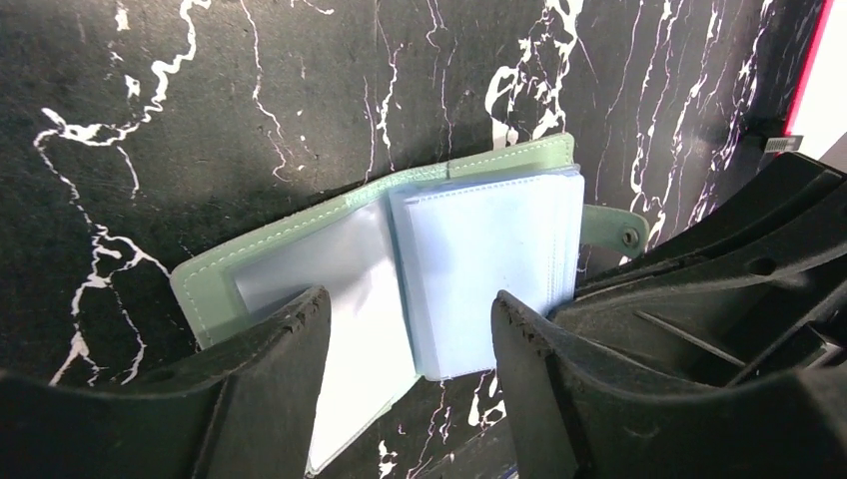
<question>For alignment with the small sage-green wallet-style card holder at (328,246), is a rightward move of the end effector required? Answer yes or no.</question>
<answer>No.</answer>
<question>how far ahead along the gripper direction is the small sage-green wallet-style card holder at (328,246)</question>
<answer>Something like 1.2 cm.</answer>
